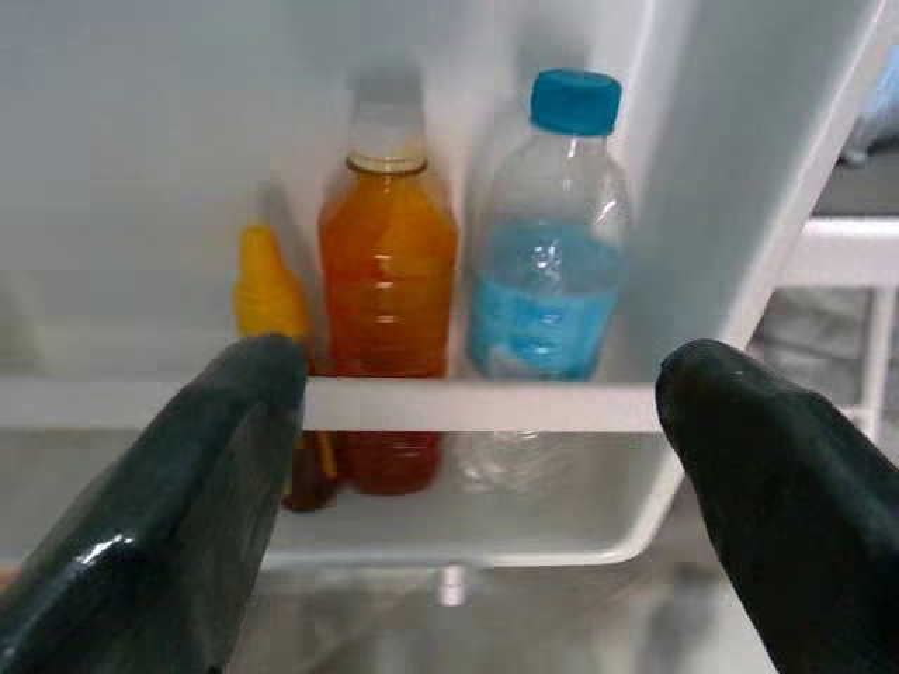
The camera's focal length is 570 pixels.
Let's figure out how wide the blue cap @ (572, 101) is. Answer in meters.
0.031 meters
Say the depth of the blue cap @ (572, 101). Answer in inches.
8.1 inches
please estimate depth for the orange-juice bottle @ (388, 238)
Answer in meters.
0.243 meters
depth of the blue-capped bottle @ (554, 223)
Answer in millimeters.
228 millimeters
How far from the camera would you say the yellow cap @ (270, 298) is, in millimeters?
261 millimeters
